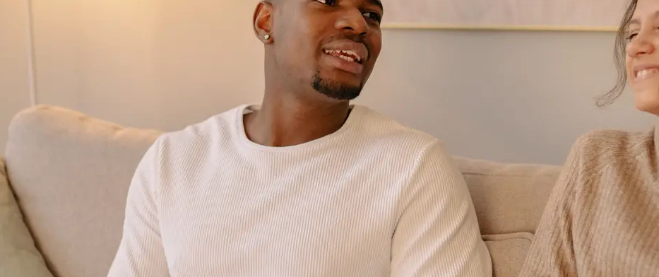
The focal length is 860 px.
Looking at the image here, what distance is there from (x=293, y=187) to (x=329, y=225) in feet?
0.33

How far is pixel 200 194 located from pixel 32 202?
597mm

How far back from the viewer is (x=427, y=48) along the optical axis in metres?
2.00

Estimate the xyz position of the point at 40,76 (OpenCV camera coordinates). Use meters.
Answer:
(-0.86, -0.18, 2.56)

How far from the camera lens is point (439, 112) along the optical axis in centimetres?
202

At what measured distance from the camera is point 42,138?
6.56ft

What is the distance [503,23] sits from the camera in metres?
1.88

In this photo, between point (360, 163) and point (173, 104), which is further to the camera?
point (173, 104)

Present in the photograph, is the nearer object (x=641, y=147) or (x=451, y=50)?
(x=641, y=147)

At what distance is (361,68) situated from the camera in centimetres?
155

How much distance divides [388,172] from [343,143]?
4.3 inches

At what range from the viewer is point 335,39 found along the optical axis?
1.53m

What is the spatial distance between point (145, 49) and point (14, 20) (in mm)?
452

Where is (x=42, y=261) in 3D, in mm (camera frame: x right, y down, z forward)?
(-635, 272, 1915)

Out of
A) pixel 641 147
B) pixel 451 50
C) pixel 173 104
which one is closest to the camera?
pixel 641 147

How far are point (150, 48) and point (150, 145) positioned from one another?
1.93 feet

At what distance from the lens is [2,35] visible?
2583mm

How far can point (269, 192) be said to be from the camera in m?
1.53

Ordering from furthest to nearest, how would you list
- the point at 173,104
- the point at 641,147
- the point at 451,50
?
the point at 173,104
the point at 451,50
the point at 641,147

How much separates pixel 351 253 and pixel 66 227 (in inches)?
31.0

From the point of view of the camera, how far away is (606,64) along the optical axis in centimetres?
182

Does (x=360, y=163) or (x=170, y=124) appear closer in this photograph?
(x=360, y=163)

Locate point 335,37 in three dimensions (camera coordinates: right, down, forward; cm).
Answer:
(1, -18, 153)
